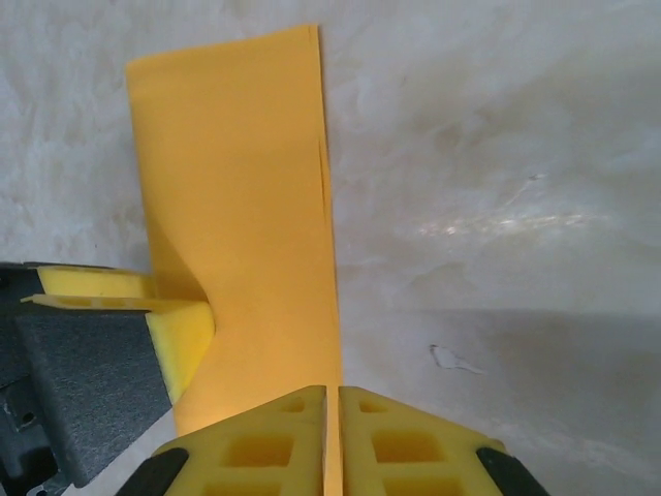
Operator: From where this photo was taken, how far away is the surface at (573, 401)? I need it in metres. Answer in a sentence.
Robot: The camera is separated from the surface at (573, 401) by 0.107 metres.
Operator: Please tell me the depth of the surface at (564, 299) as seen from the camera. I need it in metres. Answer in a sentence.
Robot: The camera sees the surface at (564, 299) at a depth of 0.106 metres.
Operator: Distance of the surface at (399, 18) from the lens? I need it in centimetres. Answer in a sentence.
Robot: The camera sees the surface at (399, 18) at a depth of 12.4 centimetres.
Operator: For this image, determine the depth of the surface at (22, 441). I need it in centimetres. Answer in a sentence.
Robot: The z-distance from the camera to the surface at (22, 441) is 12.3 centimetres.
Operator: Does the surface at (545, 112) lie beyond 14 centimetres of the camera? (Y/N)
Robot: N
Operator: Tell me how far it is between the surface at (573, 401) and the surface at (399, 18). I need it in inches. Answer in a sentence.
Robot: The actual distance between the surface at (573, 401) and the surface at (399, 18) is close to 4.8 inches.
